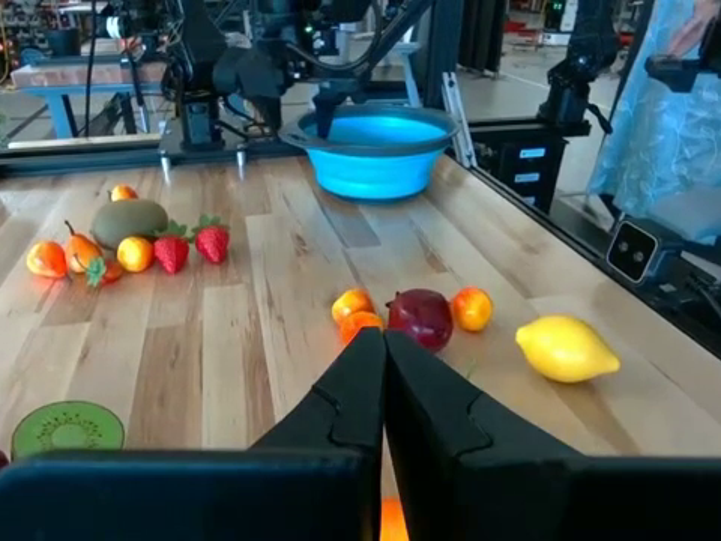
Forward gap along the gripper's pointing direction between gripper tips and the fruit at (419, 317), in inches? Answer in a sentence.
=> To be level with the fruit at (419, 317), the gripper must still advance 8.3 in.
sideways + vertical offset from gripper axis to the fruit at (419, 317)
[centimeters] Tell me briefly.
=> Move 4.7 cm right and 8.8 cm down.
